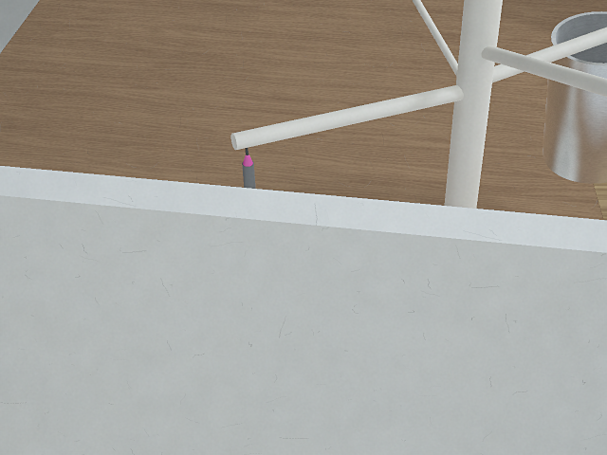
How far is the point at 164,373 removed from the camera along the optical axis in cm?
49.1

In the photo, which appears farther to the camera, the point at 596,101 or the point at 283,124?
the point at 596,101

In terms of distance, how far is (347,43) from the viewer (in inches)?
42.38

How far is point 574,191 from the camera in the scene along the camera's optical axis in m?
0.879

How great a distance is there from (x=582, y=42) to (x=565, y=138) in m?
0.084

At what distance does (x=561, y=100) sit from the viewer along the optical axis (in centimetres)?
72.4

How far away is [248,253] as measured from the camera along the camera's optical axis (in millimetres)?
425

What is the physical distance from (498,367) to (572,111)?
1.085 feet

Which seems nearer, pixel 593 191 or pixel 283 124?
pixel 283 124

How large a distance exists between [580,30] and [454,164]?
0.490ft

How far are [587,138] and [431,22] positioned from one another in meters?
0.148

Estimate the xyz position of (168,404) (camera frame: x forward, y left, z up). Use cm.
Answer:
(50.9, 7.0, -9.2)

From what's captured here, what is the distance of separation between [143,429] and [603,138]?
40.8 cm

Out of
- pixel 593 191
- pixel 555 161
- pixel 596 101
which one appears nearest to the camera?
pixel 596 101

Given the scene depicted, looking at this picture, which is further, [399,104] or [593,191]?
[593,191]

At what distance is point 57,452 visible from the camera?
1.829 feet

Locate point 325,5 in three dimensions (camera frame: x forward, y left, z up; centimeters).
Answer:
(114.0, -2.6, 25.9)

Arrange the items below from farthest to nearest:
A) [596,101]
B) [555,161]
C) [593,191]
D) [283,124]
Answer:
[593,191]
[555,161]
[596,101]
[283,124]

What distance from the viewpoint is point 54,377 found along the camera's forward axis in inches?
20.07

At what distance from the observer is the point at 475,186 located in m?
0.720

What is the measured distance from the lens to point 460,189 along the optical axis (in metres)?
0.719

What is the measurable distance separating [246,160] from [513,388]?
0.817 ft

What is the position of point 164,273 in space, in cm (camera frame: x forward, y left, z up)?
(44.2, 6.3, -2.1)
